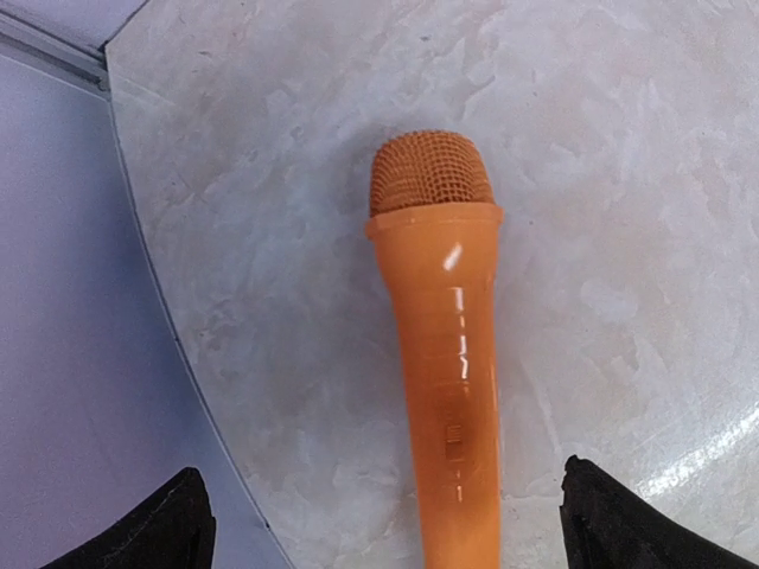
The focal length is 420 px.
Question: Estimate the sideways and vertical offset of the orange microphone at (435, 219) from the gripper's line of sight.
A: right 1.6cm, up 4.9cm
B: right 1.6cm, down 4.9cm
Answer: A

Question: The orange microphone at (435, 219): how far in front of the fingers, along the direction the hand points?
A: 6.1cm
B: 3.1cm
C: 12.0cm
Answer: A

